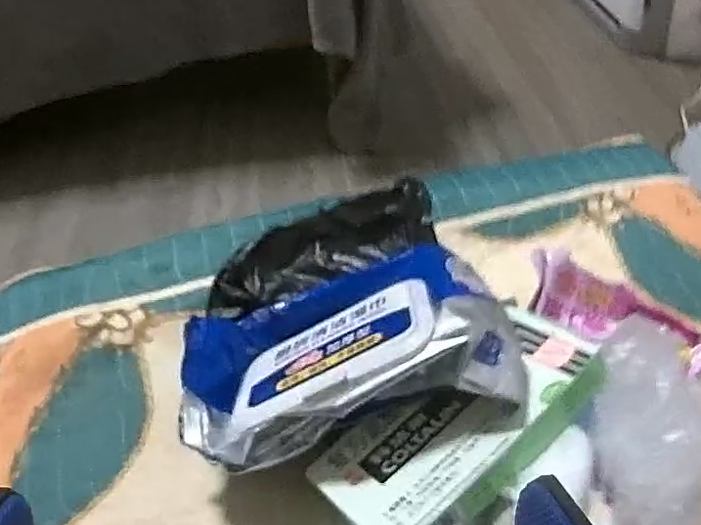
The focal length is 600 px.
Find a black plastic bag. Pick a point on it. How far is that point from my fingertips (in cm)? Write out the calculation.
Where the fingertips would meet: pixel (276, 479), depth ~ 13.1 cm
Black plastic bag: pixel (376, 225), depth ~ 31.3 cm
Forward = object depth - fingertip depth = 31.3 - 13.1 = 18.2 cm
Right of the fingertips ~ 5.3 cm
Down from the fingertips ~ -8.6 cm
Distance = sqrt(forward**2 + right**2 + down**2) = sqrt(18.2**2 + 5.3**2 + (-8.6)**2) = 20.8 cm
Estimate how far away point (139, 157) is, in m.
0.88
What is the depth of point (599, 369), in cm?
22.0
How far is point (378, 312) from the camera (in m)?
0.26
